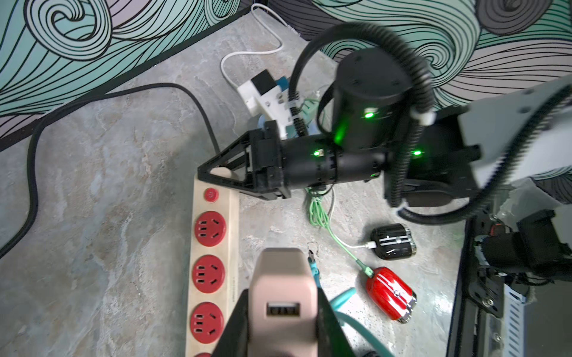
Camera-to-pixel x=143, y=73 range? Roughly is fine. Use a full sentence.
The distance from the camera to pixel x=143, y=73 comes out to 40 cm.

Please compare pixel x=504, y=99 and pixel x=296, y=20 and say which is nearer to the camera. Use a full sentence.
Looking at pixel x=504, y=99 and pixel x=296, y=20, the camera sits closer to pixel x=504, y=99.

Estimate, in the real 3D scene, the distance from pixel x=343, y=323 to pixel x=508, y=294. Roughly is fine. Use a full sentence.
Pixel x=343, y=323 and pixel x=508, y=294 are 34 cm apart.

Length of the straight line joining pixel x=143, y=73 and pixel x=464, y=190? Roughly is fine. Use a full sentence.
Measured in 3D, the distance from pixel x=143, y=73 to pixel x=464, y=190 is 53 cm.

Looking at this photo, what's the depth of pixel x=343, y=323? Roughly is fine. Use a full sentence.
Pixel x=343, y=323 is at a depth of 30 cm.

So how far is pixel x=504, y=99 from pixel x=130, y=130? Roughly is fine. Use a full sentence.
Measured point to point, pixel x=504, y=99 and pixel x=130, y=130 are 48 cm apart.

